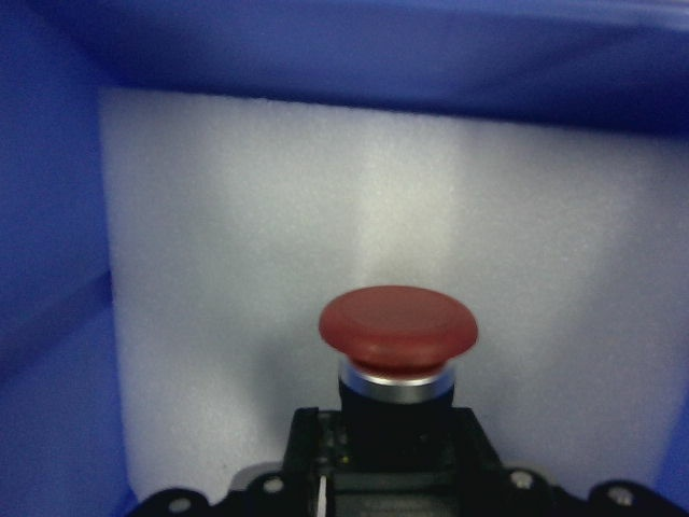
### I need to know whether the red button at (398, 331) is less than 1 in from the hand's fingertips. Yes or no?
no

